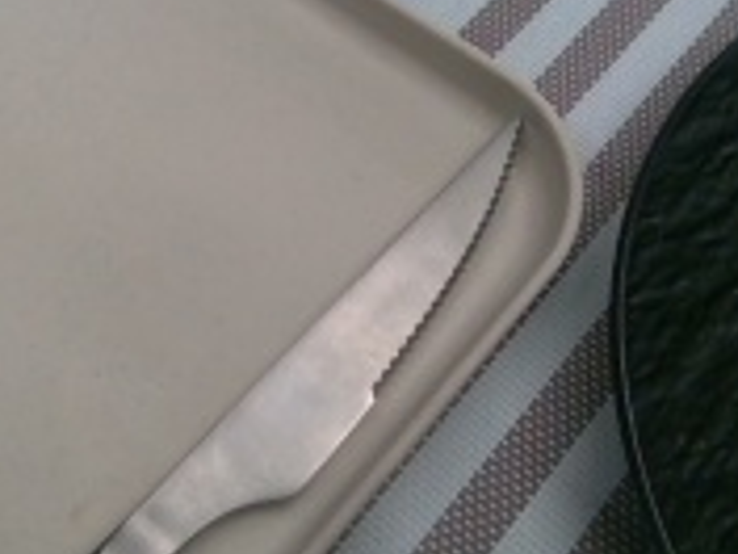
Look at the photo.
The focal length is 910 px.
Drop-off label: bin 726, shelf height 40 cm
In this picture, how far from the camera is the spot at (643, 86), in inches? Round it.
The camera is separated from the spot at (643, 86) by 9 inches.

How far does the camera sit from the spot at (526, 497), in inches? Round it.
The spot at (526, 497) is at a depth of 7 inches.

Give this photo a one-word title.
Knife

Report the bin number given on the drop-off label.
Bin 726

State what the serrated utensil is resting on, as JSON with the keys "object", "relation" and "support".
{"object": "knife", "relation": "on", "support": "tray"}

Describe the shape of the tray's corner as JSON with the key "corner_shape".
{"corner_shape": "rounded"}

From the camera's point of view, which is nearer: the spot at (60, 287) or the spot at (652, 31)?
Looking at the spot at (60, 287) and the spot at (652, 31), what sits nearer the lens is the spot at (60, 287).

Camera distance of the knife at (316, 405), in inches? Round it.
In this image, the depth of the knife at (316, 405) is roughly 7 inches.

